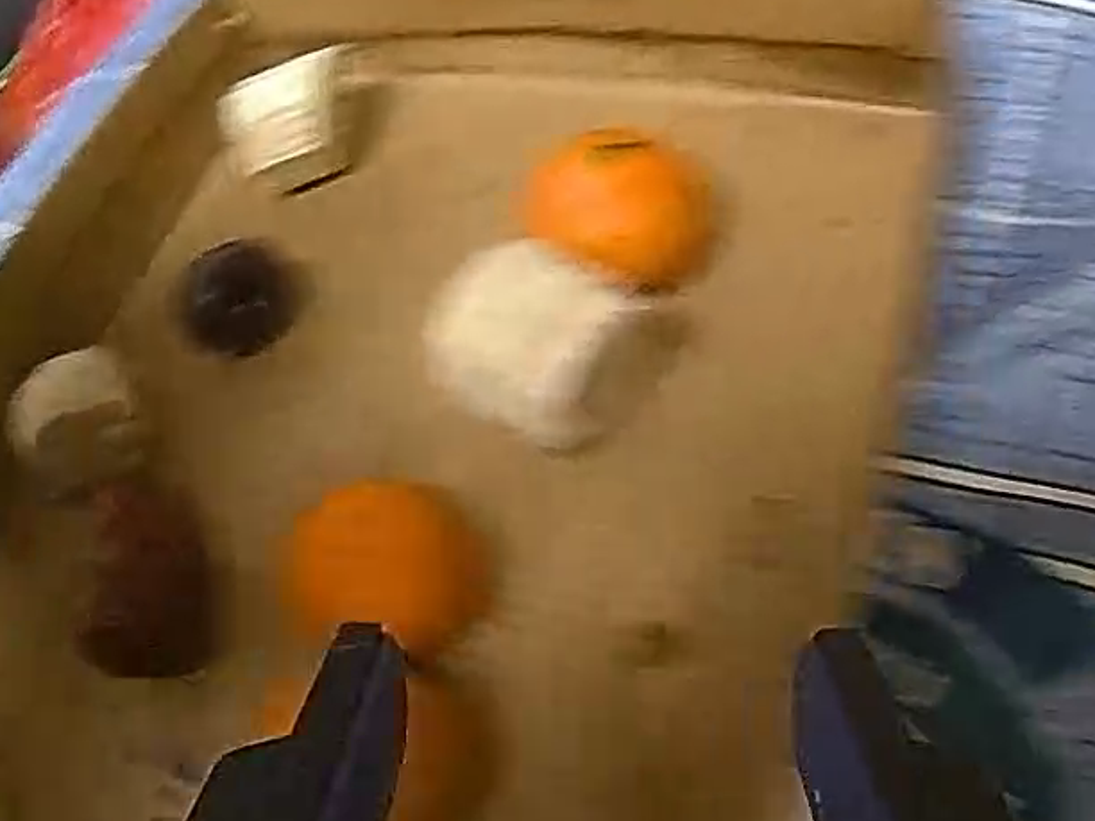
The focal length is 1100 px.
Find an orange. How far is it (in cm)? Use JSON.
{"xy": [623, 203], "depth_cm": 21.3}
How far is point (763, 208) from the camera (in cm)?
23.7
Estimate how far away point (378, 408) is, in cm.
23.1
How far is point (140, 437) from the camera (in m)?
0.234
